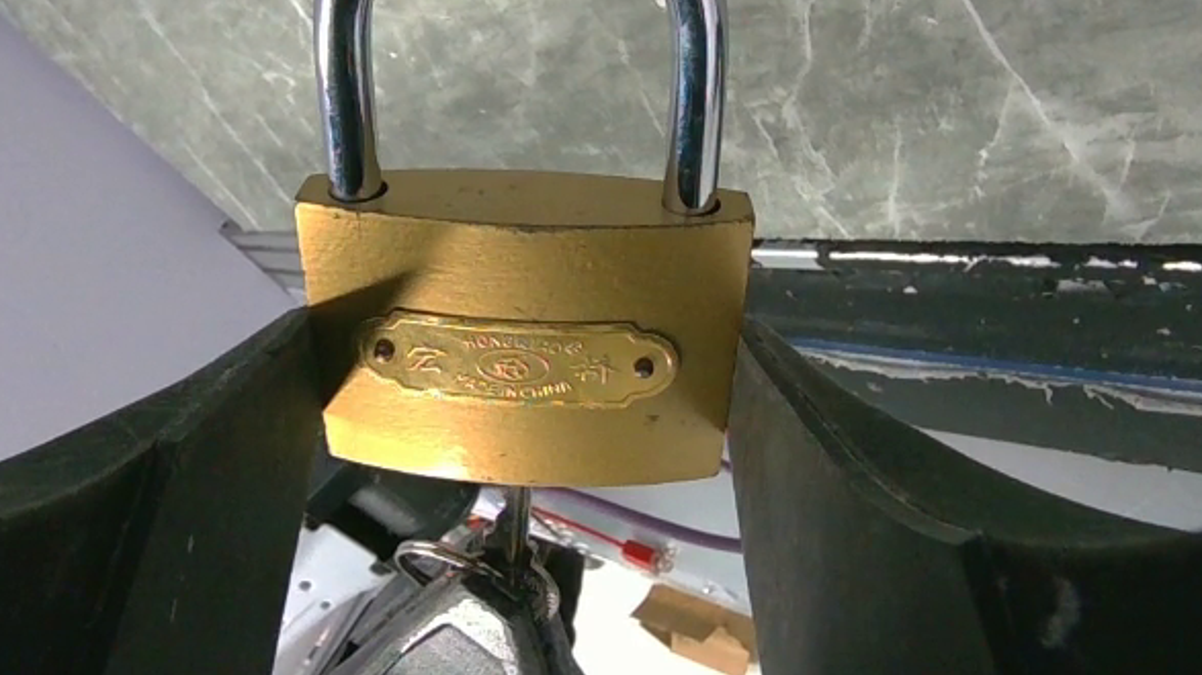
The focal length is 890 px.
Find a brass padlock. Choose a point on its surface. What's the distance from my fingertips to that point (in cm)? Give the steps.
Where the fingertips would meet: at (526, 328), depth ≈ 14.9 cm
Brass padlock: at (529, 293), depth ≈ 12.8 cm
Ahead = object depth - fingertip depth = 12.8 - 14.9 = -2.1 cm
Right of the fingertips ≈ 0.1 cm
Down from the fingertips ≈ -0.8 cm
Straight-line distance = √(ahead² + right² + down²) = √((-2.1)² + 0.1² + (-0.8)²) = 2.2 cm
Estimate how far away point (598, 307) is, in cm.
12.9
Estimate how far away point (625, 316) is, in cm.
13.1
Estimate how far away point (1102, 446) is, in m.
0.332
